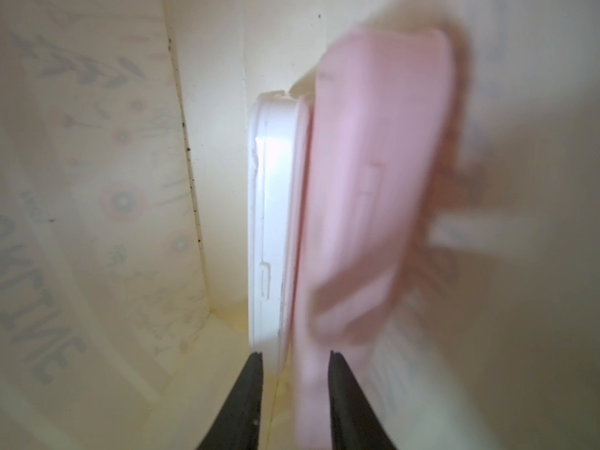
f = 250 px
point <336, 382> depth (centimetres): 8
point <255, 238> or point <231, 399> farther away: point <255, 238>
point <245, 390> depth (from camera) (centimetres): 7
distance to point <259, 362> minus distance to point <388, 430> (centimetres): -7
